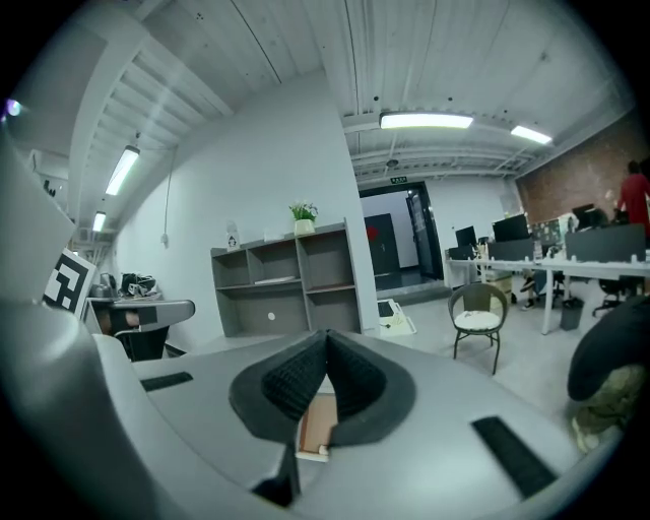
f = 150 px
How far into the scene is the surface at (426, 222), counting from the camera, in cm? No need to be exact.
305 cm

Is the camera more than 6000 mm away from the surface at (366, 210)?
Nope

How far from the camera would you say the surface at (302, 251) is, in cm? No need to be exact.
76 cm

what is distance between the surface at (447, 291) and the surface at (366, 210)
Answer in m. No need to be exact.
2.73 m

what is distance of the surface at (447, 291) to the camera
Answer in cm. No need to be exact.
268 cm

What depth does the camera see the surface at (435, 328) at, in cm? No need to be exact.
164 cm

